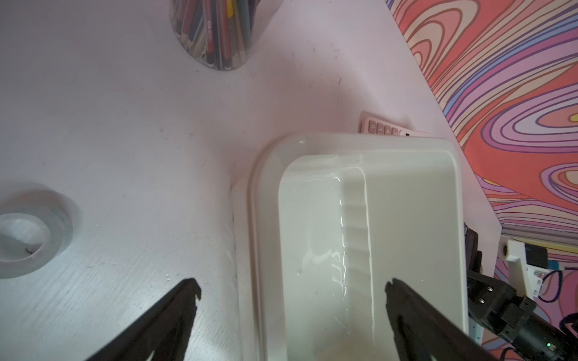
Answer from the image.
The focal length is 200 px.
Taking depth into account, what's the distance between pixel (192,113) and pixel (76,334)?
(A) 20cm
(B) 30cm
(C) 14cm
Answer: A
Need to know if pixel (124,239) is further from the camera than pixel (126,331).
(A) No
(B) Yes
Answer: B
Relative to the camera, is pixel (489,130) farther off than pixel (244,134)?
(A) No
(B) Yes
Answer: B
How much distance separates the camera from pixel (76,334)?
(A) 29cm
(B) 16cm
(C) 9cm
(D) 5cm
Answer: B
